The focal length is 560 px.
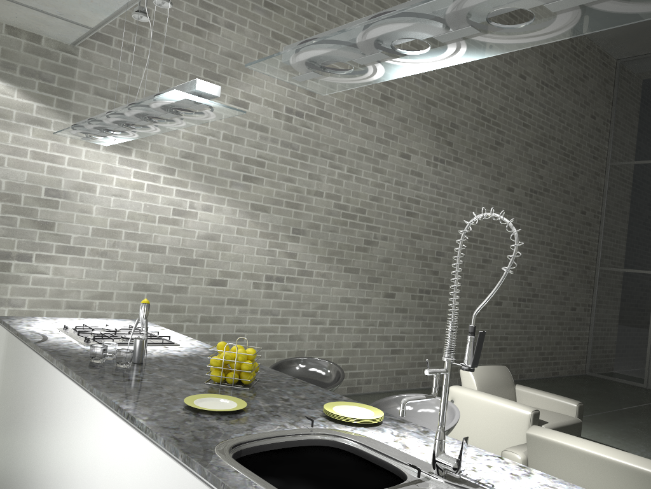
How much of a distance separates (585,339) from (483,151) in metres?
4.69

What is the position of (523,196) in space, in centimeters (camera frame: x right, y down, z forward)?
(312, -76, 888)

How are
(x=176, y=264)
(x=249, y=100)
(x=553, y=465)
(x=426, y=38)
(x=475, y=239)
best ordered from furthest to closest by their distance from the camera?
(x=475, y=239) → (x=249, y=100) → (x=176, y=264) → (x=553, y=465) → (x=426, y=38)

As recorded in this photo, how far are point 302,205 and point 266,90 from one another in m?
1.24

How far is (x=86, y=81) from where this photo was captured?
4553mm

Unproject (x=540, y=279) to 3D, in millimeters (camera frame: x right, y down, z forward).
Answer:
(3551, 584, 9330)

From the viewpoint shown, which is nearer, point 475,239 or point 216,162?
point 216,162

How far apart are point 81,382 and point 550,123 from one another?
8.90 m

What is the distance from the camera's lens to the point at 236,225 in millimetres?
5531

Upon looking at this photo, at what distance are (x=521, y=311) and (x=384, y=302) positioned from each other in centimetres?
320

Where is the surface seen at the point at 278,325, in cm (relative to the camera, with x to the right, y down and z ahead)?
(-50, 84, 592)

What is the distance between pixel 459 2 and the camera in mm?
1066

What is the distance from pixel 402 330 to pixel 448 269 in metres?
1.17

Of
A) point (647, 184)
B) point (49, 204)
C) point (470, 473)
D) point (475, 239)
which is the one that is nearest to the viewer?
point (470, 473)

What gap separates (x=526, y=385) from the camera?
28.5ft

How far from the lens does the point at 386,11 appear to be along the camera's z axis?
1.31m

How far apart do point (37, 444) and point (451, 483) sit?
1.87 metres

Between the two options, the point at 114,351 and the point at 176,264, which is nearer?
the point at 114,351

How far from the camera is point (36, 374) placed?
102 inches

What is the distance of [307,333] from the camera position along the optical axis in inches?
243

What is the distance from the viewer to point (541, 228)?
9.28 m

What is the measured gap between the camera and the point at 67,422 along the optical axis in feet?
7.21

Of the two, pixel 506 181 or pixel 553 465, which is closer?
pixel 553 465
